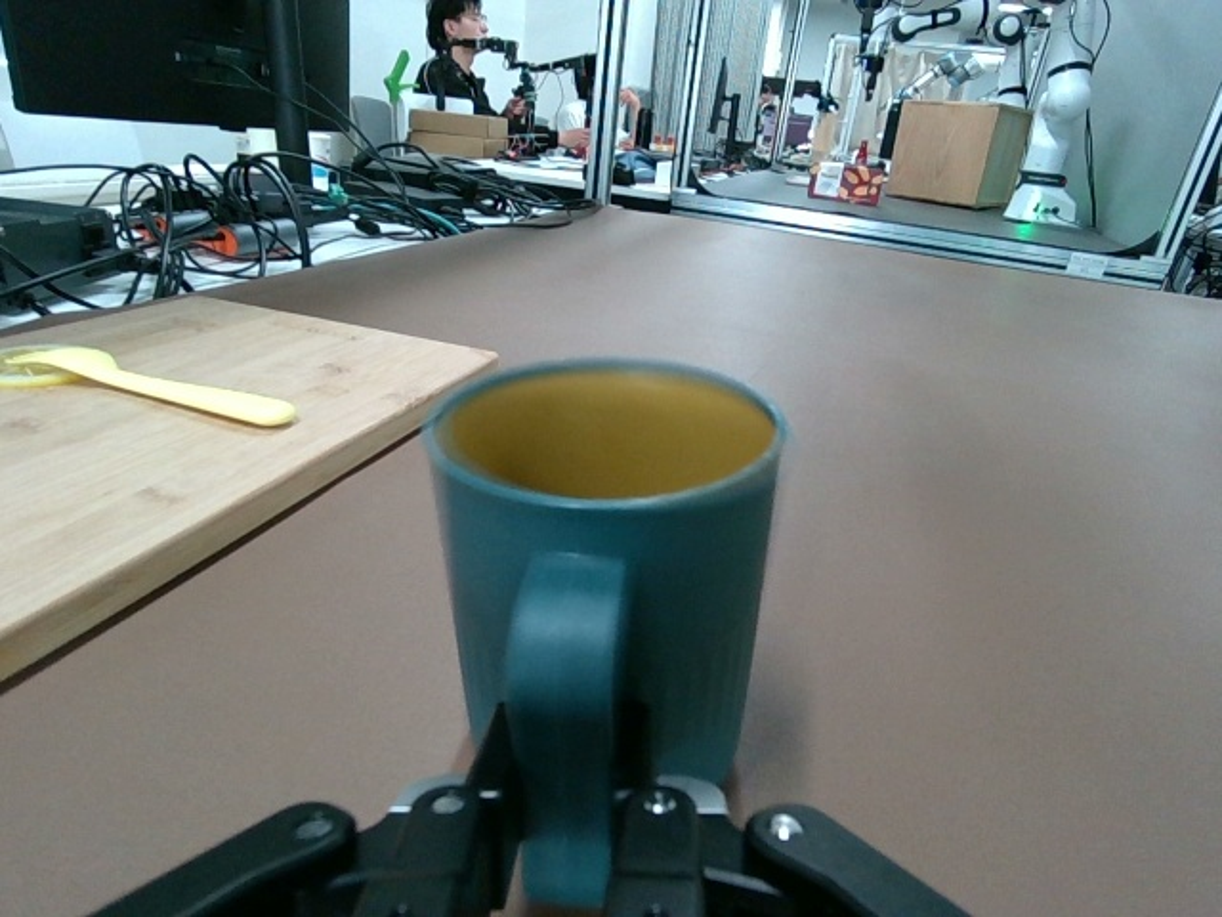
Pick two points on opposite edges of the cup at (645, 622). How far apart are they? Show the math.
True span: about 6.6 cm
Endpoints: (460, 652), (756, 605)
Span in pixels = sqrt((756 - 460)^2 + (652 - 605)^2) = 300 px
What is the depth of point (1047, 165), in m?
2.133
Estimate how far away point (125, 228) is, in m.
0.629
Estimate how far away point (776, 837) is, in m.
0.107
